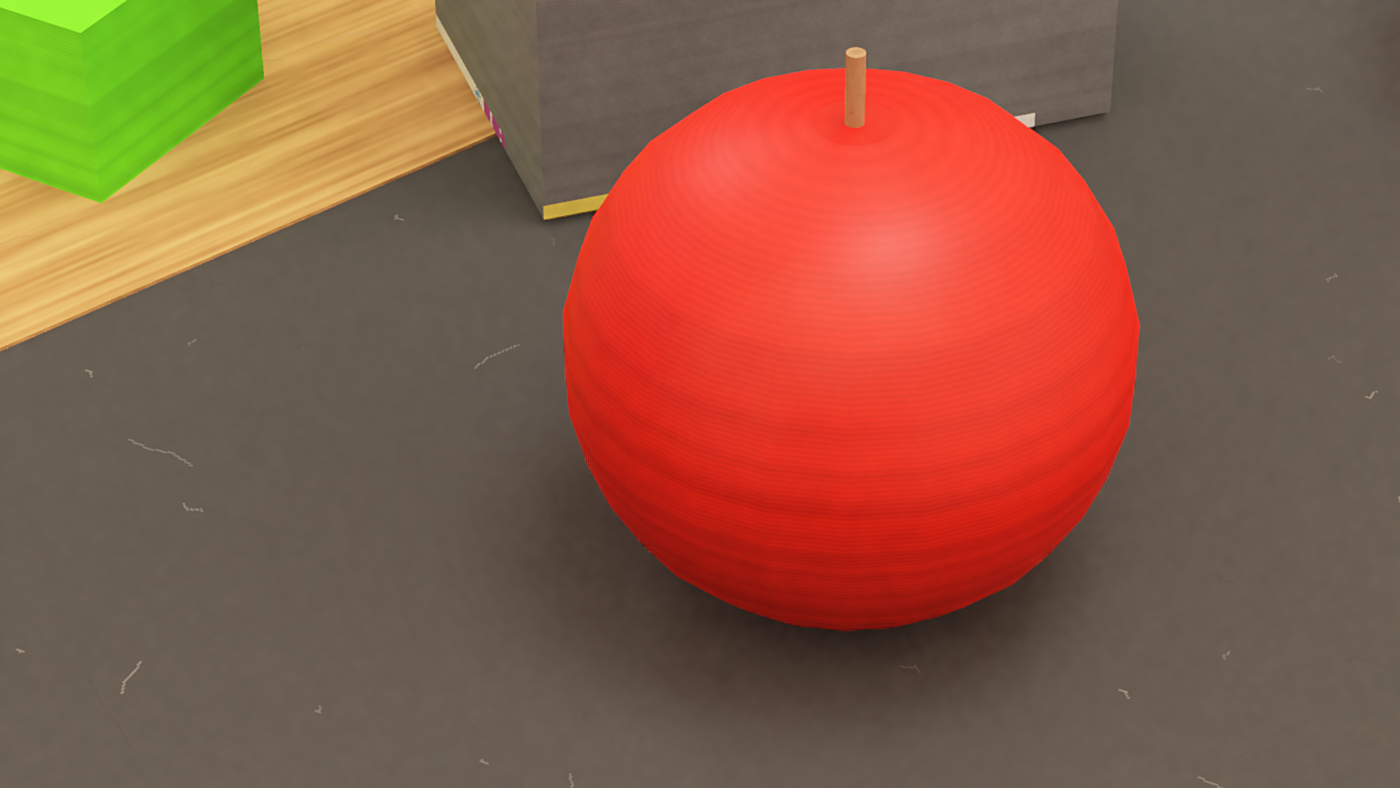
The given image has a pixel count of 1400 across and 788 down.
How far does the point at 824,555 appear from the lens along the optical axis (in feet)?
1.495

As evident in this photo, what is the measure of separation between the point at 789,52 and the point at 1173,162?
0.065 m

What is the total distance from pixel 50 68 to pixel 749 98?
140mm

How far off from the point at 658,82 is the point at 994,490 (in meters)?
0.129

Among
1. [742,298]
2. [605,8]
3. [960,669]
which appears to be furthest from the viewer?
[605,8]

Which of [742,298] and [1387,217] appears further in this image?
[1387,217]

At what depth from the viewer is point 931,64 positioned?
575mm

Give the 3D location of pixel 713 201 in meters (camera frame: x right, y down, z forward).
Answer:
(0.002, -0.024, 0.456)

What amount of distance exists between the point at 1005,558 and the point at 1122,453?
0.061 m

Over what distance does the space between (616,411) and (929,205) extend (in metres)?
0.047

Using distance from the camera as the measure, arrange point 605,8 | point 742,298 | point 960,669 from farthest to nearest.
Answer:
point 605,8, point 960,669, point 742,298

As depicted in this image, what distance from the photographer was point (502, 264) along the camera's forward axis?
56.0cm

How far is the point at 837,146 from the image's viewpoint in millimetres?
458

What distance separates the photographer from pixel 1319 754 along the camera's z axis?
46.9 cm

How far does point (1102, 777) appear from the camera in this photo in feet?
1.529

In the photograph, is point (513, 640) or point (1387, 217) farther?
point (1387, 217)

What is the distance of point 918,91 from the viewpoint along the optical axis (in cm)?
47.1

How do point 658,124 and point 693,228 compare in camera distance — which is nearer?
point 693,228

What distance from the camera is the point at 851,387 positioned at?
17.54 inches

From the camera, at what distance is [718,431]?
45.1 cm

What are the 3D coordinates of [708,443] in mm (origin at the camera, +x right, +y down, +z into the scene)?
(1, 6, 452)

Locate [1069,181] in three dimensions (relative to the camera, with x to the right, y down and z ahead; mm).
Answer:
(47, -27, 470)

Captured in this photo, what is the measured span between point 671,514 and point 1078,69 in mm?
154
